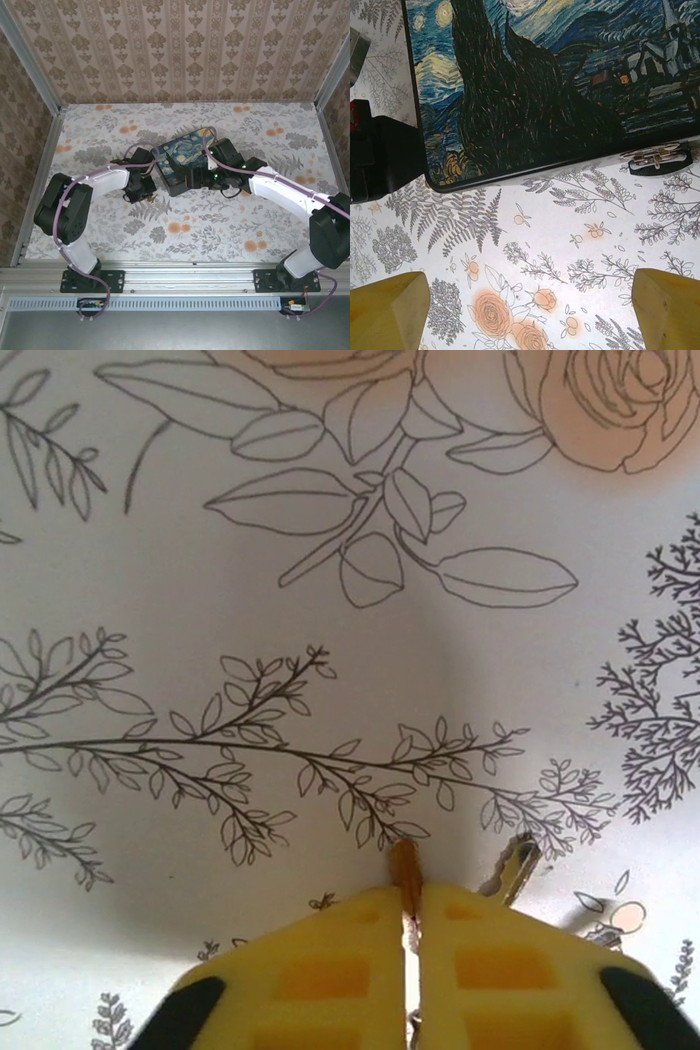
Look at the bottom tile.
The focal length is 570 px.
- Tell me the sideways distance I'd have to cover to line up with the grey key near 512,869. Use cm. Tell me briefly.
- About 1.7 centimetres to the right.
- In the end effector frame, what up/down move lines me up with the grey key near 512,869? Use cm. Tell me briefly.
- Go 0.5 centimetres up.
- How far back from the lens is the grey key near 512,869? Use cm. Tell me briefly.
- Close to 9.5 centimetres.
